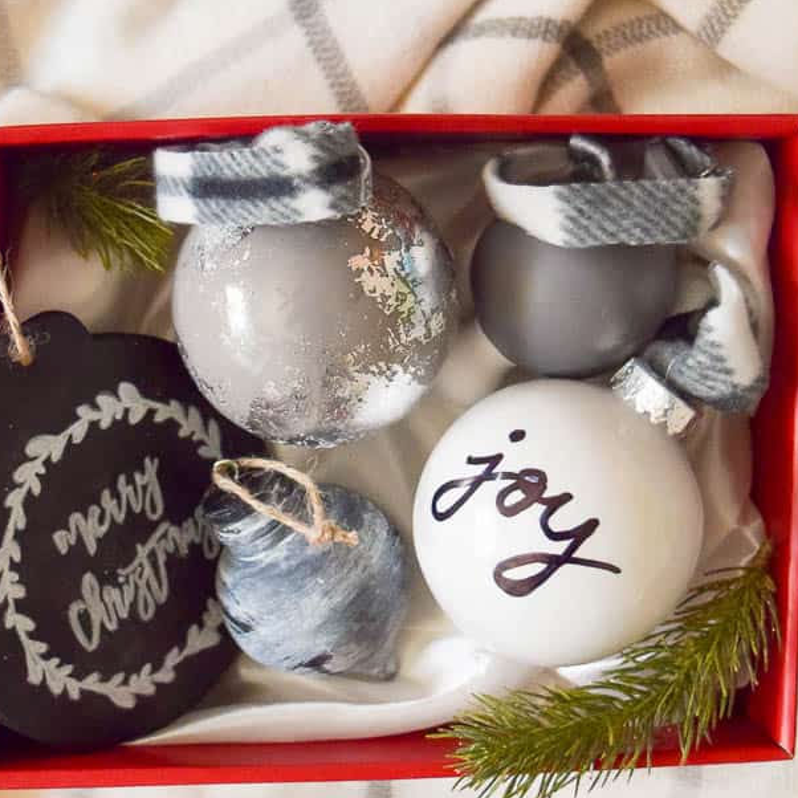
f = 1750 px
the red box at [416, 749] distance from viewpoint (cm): 53
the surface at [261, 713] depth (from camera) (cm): 54
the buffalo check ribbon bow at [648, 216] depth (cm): 48
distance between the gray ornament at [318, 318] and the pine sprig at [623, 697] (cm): 15
